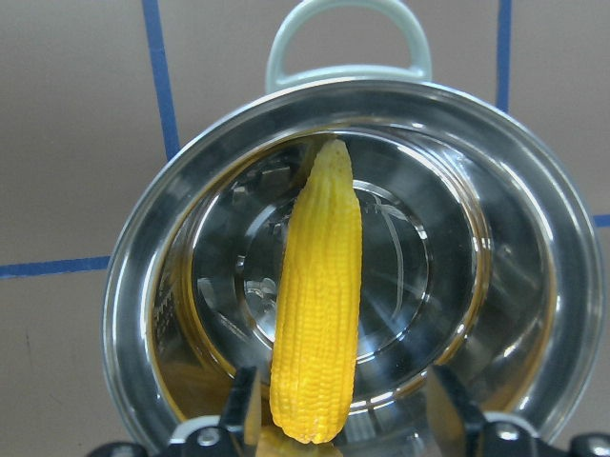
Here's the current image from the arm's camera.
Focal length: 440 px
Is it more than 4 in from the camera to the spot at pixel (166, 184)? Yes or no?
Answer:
Yes.
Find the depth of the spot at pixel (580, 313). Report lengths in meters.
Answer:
The spot at pixel (580, 313) sits about 0.223 m away.
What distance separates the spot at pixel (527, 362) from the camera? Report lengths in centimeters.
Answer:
24.4 cm.
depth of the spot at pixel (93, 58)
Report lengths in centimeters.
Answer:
28.7 cm.
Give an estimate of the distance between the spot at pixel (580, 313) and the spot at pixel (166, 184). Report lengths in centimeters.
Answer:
approx 20.9 cm
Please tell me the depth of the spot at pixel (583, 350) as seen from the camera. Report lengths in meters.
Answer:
Somewhere near 0.224 m.
